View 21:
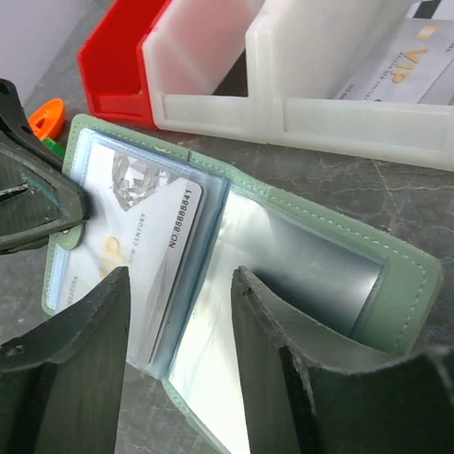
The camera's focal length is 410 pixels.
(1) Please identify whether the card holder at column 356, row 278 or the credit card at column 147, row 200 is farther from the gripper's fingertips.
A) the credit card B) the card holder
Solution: B
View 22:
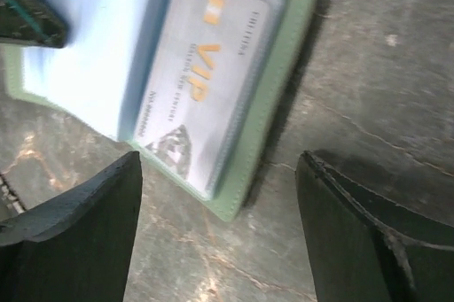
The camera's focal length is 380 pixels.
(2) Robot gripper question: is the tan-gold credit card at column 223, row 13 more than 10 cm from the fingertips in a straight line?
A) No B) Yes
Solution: A
